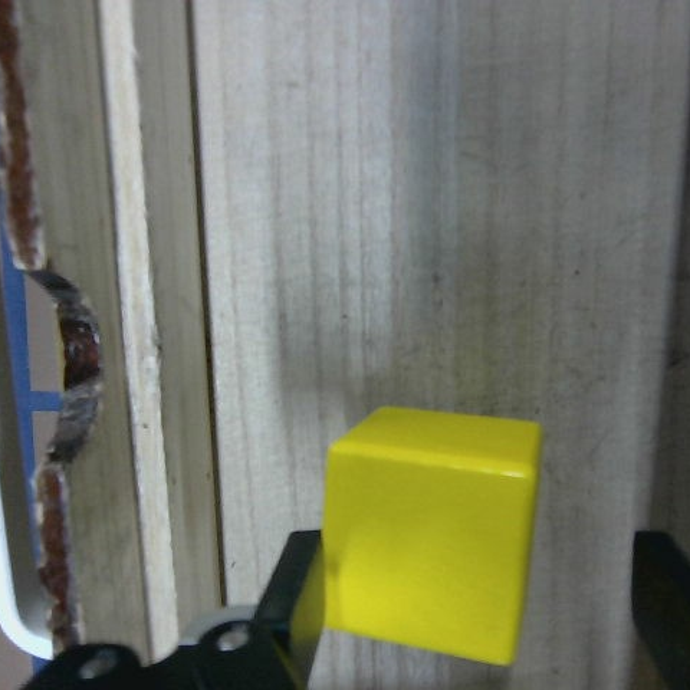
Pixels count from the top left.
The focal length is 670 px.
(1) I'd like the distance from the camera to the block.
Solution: The depth at the block is 0.159 m.
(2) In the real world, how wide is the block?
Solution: Edge to edge, the block spans 0.050 m.
